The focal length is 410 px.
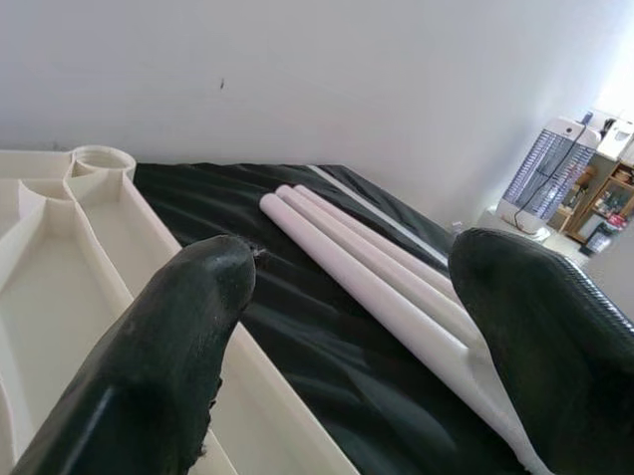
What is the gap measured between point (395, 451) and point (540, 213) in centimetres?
125.6

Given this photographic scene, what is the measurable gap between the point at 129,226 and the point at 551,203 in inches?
51.64

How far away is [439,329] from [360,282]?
8.4 centimetres

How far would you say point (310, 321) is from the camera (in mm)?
355

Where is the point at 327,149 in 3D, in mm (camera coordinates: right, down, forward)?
(21, -178, 822)

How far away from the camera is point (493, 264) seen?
0.270 feet

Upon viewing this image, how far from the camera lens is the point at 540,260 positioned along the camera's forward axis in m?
0.075

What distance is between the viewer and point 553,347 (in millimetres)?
65

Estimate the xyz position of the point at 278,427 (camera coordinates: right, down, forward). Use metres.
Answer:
(-0.024, 0.119, 0.253)

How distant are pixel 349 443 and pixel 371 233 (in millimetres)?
251

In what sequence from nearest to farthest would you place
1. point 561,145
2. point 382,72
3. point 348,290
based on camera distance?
point 348,290 < point 382,72 < point 561,145

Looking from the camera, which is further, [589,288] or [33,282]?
[33,282]

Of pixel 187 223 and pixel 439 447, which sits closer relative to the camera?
pixel 439 447

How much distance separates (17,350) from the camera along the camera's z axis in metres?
0.244

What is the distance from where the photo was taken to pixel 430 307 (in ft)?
1.224

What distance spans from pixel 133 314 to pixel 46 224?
31.6 cm

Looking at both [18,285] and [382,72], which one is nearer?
[18,285]

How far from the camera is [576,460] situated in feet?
0.208

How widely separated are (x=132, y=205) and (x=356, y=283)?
218mm

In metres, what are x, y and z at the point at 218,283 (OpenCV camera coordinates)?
(-0.019, 0.009, 0.078)

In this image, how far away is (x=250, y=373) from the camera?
28.1 cm

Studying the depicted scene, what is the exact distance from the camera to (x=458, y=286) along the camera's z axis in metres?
0.097

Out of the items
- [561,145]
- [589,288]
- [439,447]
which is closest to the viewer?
[589,288]
